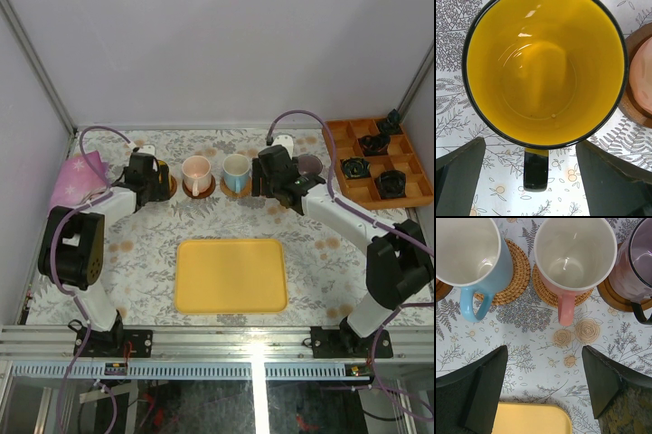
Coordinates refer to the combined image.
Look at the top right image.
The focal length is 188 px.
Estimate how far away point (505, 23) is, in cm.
11.5
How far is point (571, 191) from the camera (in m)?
0.201
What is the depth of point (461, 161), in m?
0.102
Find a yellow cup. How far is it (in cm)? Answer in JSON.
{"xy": [545, 72], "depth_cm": 16.8}
